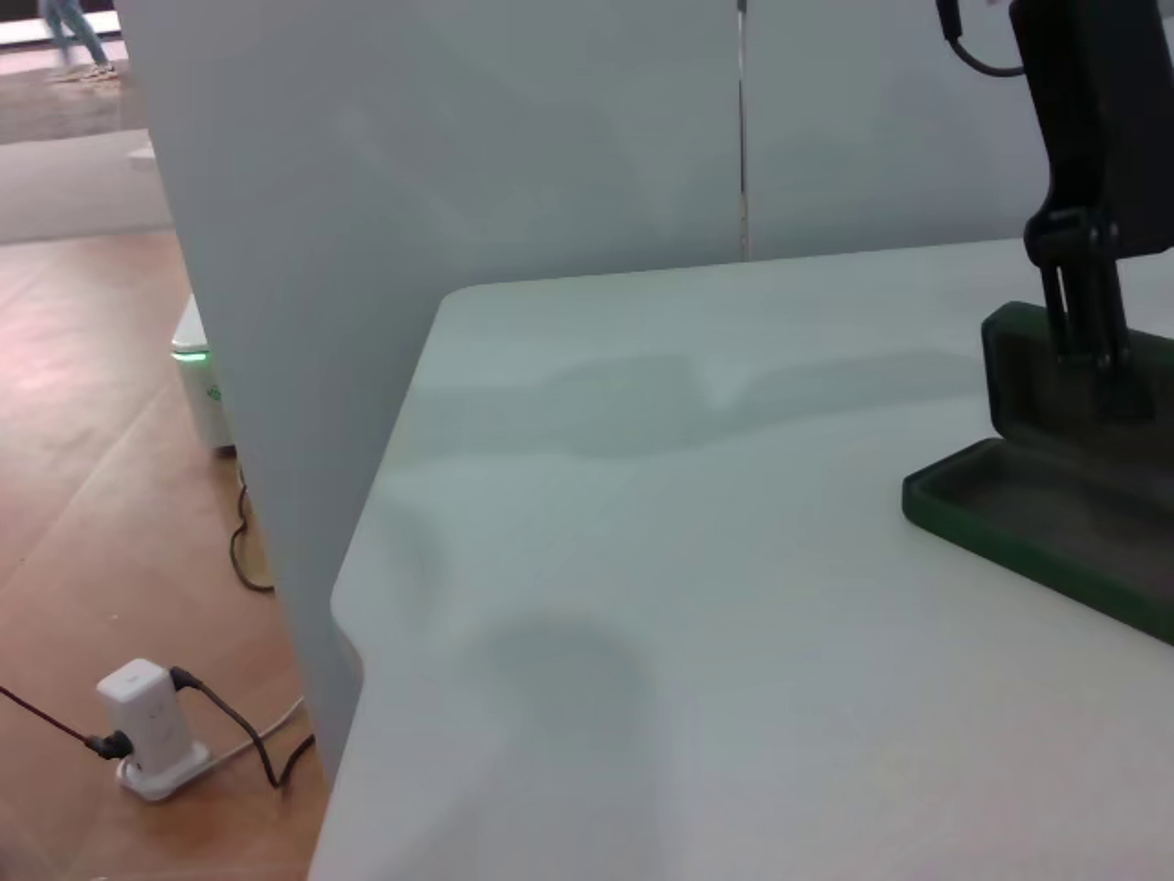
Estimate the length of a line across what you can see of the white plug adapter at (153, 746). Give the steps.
Actual size ≈ 16.4 cm
Edge pixels: (116, 671), (175, 790)
Apparent size = sqrt((175 - 116)^2 + (790 - 671)^2) = 133 px
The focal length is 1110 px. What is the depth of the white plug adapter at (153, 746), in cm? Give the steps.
Distance = focal length * actual size / apparent size = 1110 * 16.4 / 133 = 136.9 cm
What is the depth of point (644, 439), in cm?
54.3
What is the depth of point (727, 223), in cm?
76.5
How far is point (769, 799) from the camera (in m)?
0.342
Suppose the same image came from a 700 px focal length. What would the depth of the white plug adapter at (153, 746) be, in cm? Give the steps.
Distance = focal length * actual size / apparent size = 700 * 16.4 / 133 = 86.3 cm
